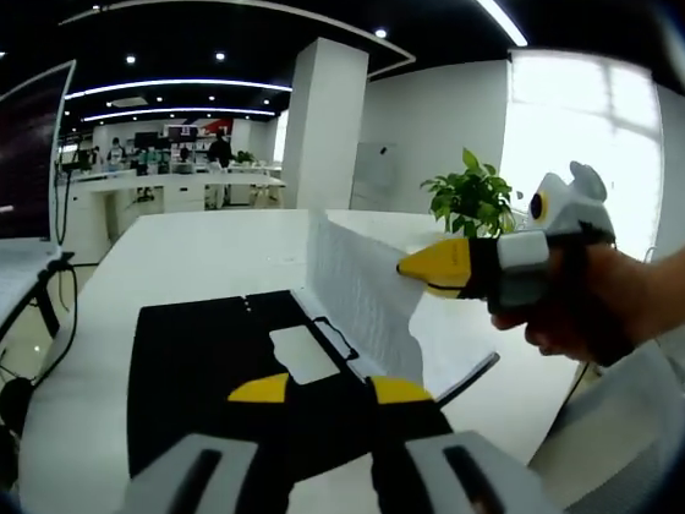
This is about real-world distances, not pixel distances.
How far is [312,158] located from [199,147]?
3106 millimetres

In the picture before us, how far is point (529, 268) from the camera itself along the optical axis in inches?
4.81

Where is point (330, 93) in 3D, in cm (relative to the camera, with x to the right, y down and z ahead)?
(-11.7, -192.3, 259.3)

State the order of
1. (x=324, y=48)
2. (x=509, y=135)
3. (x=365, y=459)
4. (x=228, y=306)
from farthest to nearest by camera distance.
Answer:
(x=324, y=48) > (x=509, y=135) > (x=228, y=306) > (x=365, y=459)

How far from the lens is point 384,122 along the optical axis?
11.400ft

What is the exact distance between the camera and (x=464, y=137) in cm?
245.6

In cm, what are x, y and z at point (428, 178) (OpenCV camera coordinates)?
(106.4, -96.5, 293.6)

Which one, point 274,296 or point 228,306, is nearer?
point 228,306

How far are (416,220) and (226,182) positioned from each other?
1.757 meters

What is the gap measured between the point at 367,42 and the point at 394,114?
1.171m

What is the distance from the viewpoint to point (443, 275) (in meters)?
0.150

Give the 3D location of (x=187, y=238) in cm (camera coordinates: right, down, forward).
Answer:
(-44.4, -5.5, 64.4)

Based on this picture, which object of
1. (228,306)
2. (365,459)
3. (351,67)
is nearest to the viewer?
(365,459)

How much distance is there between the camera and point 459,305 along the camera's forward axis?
1.613 ft

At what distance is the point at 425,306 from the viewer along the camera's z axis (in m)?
0.455

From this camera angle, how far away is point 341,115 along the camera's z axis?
2786 millimetres

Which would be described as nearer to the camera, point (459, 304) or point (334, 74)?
point (459, 304)

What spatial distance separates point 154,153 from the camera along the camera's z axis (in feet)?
13.403

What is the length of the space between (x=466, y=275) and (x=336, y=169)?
10.200ft

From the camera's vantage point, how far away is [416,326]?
0.390m

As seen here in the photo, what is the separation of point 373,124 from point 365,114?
0.339m

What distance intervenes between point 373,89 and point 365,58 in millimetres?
1097

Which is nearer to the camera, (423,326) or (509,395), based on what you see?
(509,395)
